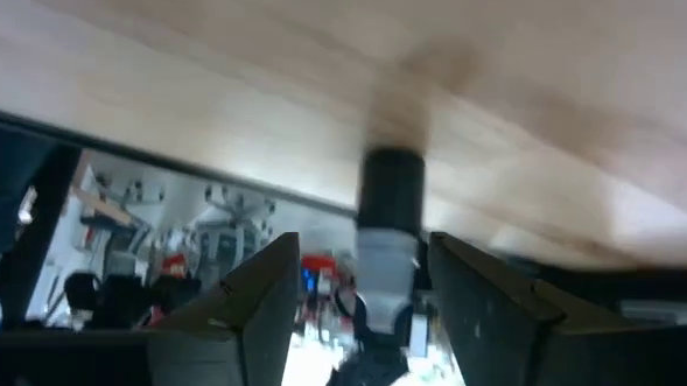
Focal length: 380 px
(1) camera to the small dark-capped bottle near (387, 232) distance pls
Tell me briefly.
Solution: The small dark-capped bottle near (387, 232) lies at roughly 0.102 m from the camera.
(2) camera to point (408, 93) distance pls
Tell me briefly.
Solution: Point (408, 93) lies at roughly 0.080 m from the camera.
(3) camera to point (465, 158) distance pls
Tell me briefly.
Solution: Point (465, 158) lies at roughly 0.108 m from the camera.
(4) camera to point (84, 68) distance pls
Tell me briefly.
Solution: Point (84, 68) lies at roughly 0.086 m from the camera.
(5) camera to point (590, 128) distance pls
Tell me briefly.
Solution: Point (590, 128) lies at roughly 0.084 m from the camera.
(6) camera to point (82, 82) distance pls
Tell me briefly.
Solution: Point (82, 82) lies at roughly 0.093 m from the camera.
